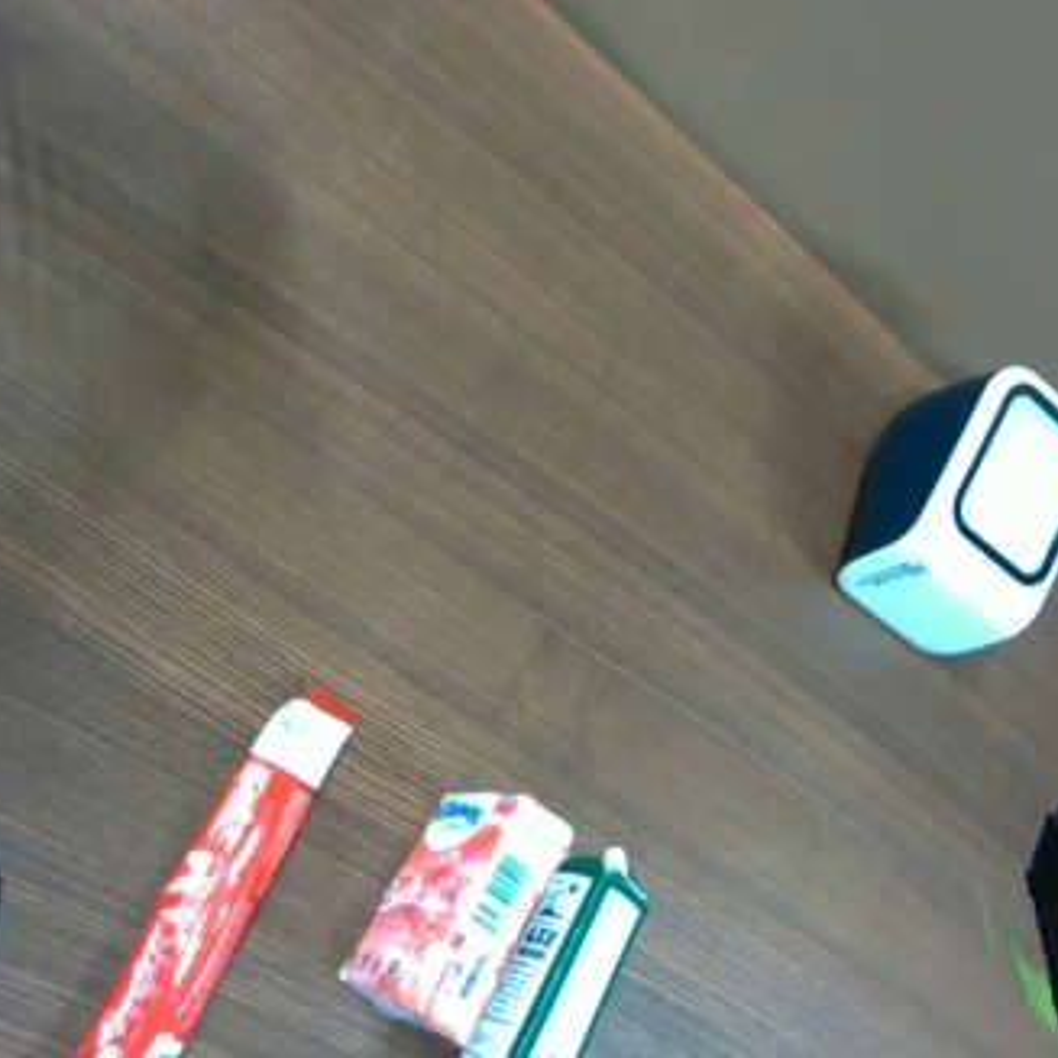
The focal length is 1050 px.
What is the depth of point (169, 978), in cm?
31.4
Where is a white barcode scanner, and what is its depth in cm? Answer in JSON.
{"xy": [981, 477], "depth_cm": 49.2}
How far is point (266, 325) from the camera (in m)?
0.398
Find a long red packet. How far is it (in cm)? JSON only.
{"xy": [228, 868], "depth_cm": 33.2}
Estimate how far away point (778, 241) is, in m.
0.572
